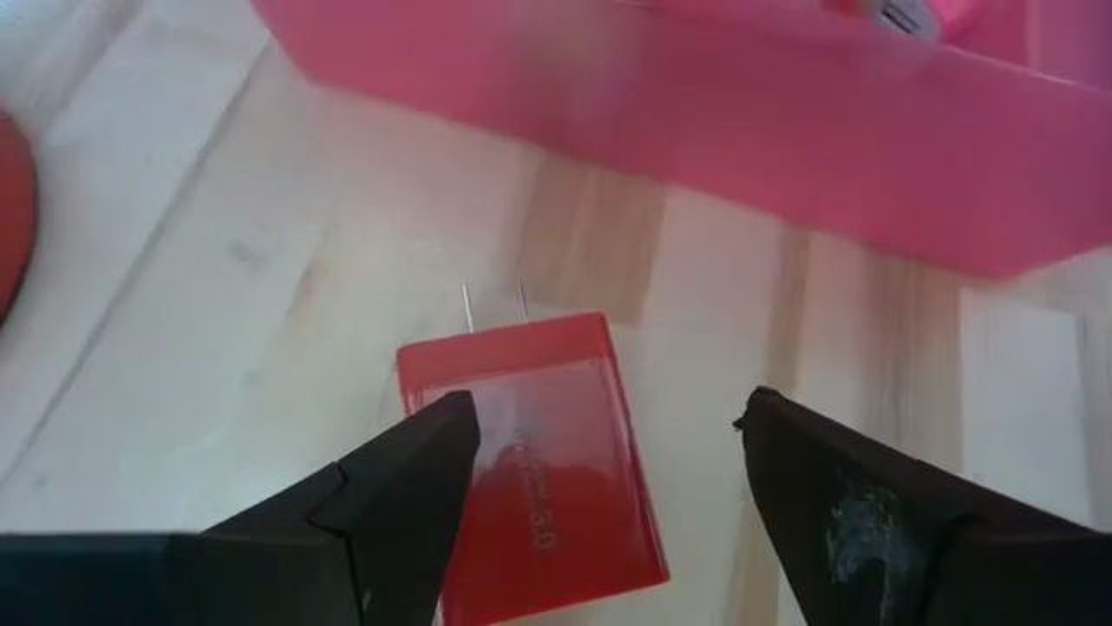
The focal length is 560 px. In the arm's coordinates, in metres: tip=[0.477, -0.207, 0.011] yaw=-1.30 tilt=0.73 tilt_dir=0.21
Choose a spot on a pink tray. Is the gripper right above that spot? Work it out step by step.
Pink tray: pixel (916, 146)
Spot straight below the gripper: (599, 434)
Offset right in the picture ≈ 0.059 m
Offset up in the picture ≈ 0.049 m
Picture right, in the arm's axes = (cos(yaw), sin(yaw)) = (cos(-1.30), sin(-1.30)) = (0.267, -0.964)
Picture up, in the arm's axes = (-sin(yaw), cos(yaw)) = (0.964, 0.267)
Move = offset right · picture right + offset up · picture up = 0.059 · (0.267, -0.964) + 0.049 · (0.964, 0.267) = (0.063, -0.044) m
Goal = tip + move = (0.477, -0.207) + (0.063, -0.044) = (0.540, -0.251) m
Length of the move = √(0.063² + (-0.044)²) = 0.077 m
Lined up (within 0.02 m)? 0.077 ≥ 0.02, so no
